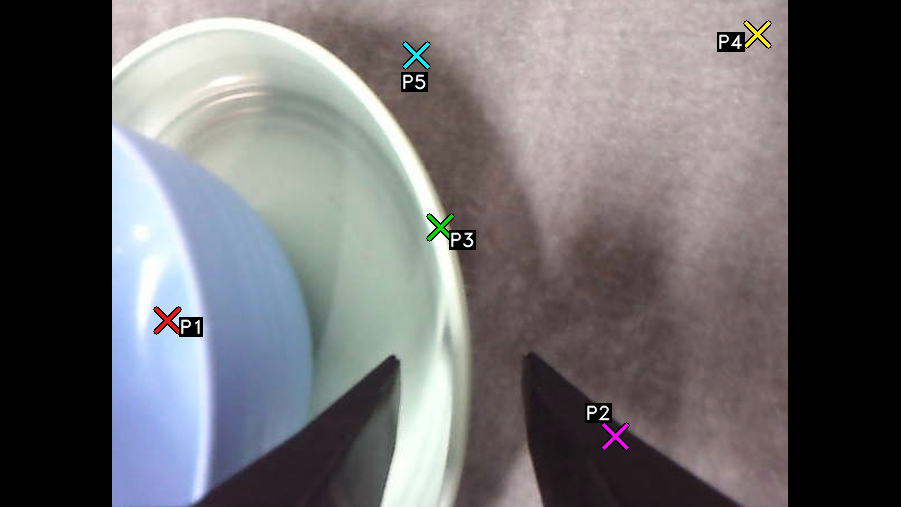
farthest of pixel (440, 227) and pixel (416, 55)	pixel (416, 55)
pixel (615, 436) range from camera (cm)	8
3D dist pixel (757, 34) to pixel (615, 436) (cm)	9
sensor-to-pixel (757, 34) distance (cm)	11
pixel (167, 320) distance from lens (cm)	17
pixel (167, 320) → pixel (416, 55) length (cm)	12
